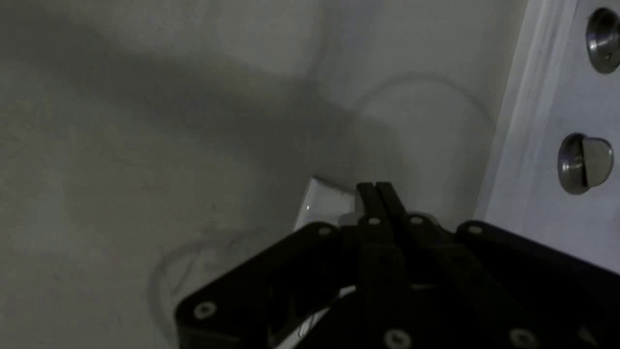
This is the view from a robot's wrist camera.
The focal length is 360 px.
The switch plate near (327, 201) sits 222 millimeters from the camera.
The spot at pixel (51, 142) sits 166 millimeters from the camera.
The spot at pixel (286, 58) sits 215 millimeters from the camera.
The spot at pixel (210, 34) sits 197 millimeters from the camera.
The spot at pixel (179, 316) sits 83 millimeters from the camera.
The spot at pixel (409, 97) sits 254 millimeters from the camera.
